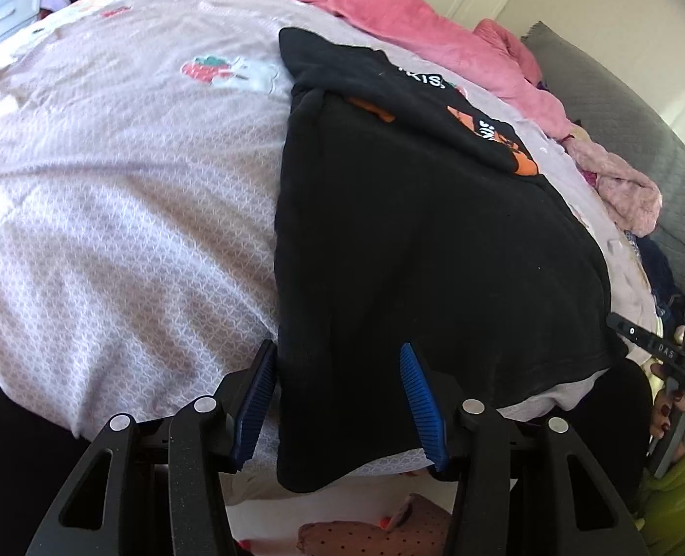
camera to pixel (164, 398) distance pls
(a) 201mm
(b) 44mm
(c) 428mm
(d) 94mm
(d)
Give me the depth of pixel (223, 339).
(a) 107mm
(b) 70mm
(a)
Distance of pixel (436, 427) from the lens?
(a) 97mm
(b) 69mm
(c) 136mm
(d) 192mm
(b)
